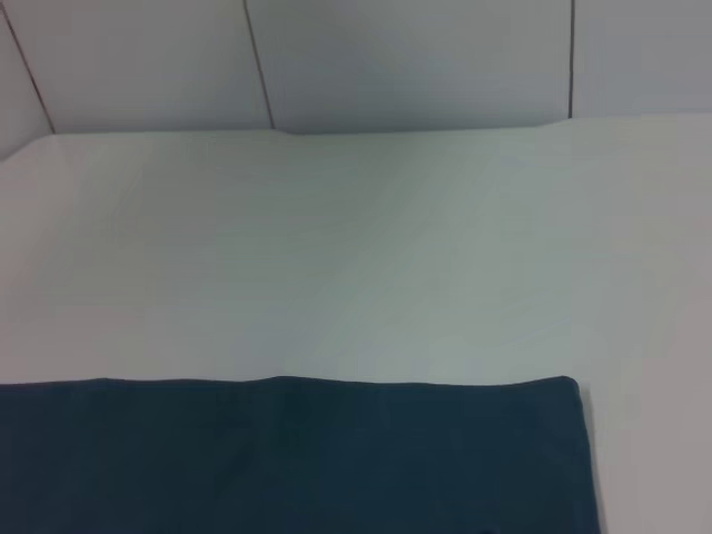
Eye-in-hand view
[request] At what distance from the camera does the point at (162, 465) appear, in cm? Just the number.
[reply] 44.6
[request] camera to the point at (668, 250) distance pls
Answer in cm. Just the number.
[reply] 56.4
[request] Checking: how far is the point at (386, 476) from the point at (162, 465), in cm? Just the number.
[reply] 15.0
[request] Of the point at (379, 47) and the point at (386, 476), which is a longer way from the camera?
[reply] point at (379, 47)
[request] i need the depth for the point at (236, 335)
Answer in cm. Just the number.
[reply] 55.4
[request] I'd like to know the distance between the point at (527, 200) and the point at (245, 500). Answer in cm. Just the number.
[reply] 40.3
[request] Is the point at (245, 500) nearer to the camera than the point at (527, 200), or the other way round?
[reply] point at (245, 500)
